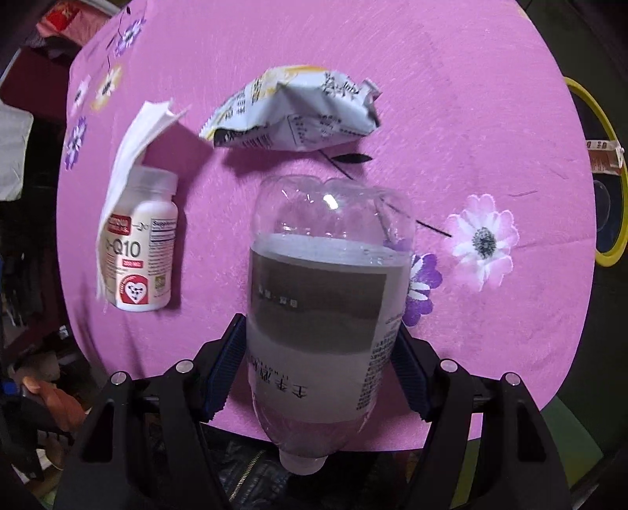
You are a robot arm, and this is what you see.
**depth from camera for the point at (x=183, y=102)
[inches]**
5.1 in.

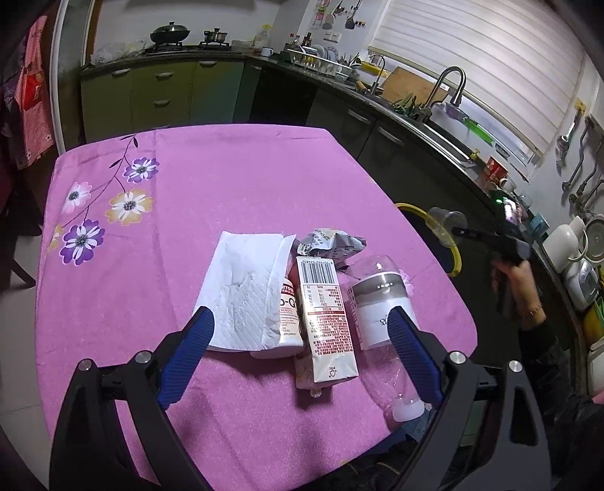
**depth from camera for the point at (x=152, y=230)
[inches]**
9.4 in.

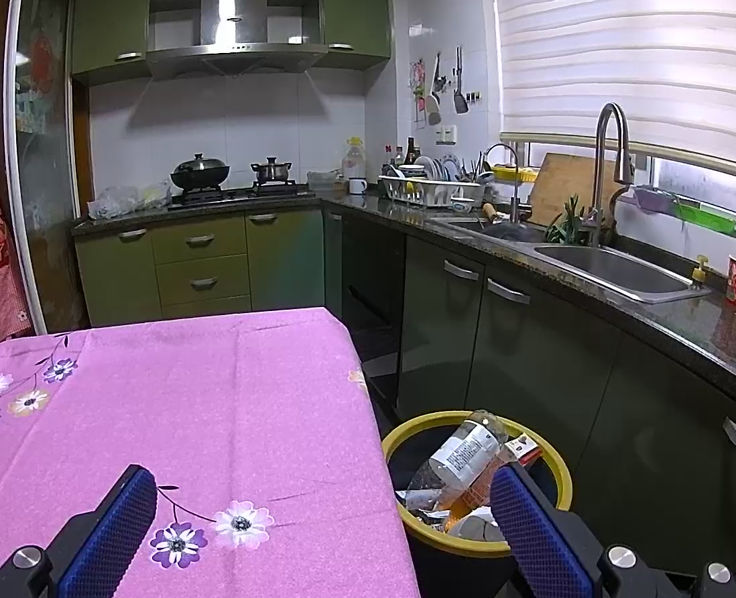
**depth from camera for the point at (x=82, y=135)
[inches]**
70.7 in.

